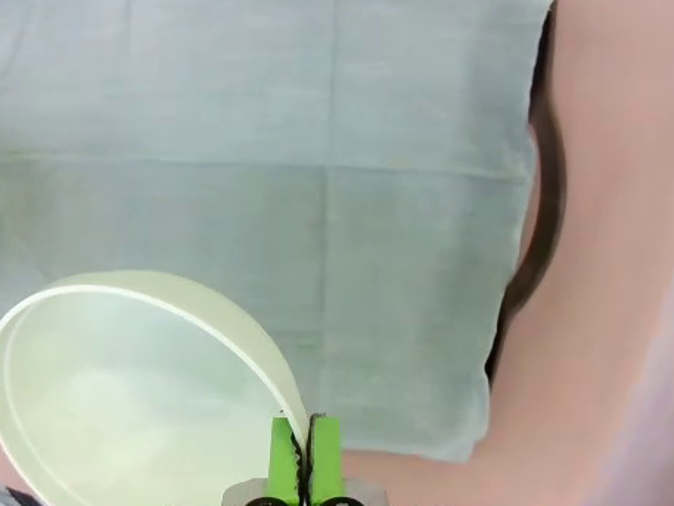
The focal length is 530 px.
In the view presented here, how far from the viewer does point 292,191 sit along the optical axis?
0.903 feet

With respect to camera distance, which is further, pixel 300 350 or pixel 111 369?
pixel 300 350

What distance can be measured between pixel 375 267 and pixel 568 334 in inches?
4.84

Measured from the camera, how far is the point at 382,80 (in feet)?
0.830

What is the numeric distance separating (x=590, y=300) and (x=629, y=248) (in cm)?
3.7

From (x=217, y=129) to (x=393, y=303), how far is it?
0.433ft

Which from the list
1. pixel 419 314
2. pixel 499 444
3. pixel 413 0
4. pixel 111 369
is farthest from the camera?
pixel 499 444

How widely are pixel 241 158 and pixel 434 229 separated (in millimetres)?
106

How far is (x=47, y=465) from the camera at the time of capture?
0.167 m

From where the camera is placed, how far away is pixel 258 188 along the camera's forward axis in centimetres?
27.7

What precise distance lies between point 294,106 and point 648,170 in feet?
0.630

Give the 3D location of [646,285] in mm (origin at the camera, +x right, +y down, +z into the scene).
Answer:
(182, 15, 280)

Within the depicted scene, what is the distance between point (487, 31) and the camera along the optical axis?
0.238 m

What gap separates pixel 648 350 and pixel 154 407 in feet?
0.935

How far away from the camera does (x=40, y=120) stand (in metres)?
0.274

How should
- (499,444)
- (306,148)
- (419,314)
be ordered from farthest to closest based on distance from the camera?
(499,444) > (419,314) > (306,148)

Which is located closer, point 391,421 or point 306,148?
point 306,148

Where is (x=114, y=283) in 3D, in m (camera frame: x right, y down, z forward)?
(-0.057, 0.007, 0.129)

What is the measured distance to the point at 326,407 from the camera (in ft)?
1.040

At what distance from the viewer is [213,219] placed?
0.287 meters

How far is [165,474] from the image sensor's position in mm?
177

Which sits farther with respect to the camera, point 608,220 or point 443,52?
point 608,220

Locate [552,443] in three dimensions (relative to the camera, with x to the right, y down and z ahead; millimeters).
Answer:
(145, 122, 321)
